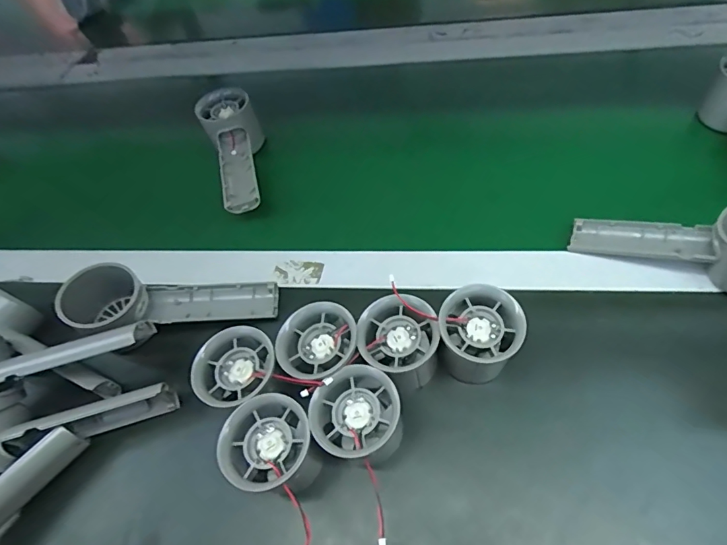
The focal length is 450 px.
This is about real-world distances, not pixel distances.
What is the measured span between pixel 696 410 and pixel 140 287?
0.42 metres

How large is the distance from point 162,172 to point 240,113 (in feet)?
1.54

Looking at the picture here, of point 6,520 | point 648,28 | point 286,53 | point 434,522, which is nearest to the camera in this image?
point 434,522

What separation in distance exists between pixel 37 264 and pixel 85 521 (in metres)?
0.26

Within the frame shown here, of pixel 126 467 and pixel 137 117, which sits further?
pixel 137 117

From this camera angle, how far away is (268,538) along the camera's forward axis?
292 millimetres

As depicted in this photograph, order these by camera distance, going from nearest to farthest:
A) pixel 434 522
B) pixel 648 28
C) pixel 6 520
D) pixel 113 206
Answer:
pixel 434 522
pixel 6 520
pixel 648 28
pixel 113 206

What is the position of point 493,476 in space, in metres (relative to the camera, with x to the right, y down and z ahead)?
(0.087, 0.136, 0.297)

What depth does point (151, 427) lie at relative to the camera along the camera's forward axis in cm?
35.1

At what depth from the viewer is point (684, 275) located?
1.113ft

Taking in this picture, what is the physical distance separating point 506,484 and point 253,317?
22.4 centimetres

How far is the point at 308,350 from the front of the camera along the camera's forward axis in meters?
0.32

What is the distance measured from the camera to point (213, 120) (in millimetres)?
484

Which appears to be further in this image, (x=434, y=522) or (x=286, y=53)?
(x=286, y=53)

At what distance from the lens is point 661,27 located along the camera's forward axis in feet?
1.74

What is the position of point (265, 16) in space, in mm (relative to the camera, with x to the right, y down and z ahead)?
(-194, -516, 936)

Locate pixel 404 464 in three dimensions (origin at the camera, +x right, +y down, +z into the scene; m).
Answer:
(0.028, 0.129, 0.305)

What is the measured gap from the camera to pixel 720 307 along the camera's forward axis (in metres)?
0.32

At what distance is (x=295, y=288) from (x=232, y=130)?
195mm

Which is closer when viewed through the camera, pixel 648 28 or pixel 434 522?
pixel 434 522

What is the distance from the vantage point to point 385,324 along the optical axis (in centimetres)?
31.5

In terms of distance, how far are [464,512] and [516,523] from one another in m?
0.03

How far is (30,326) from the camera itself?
397 mm
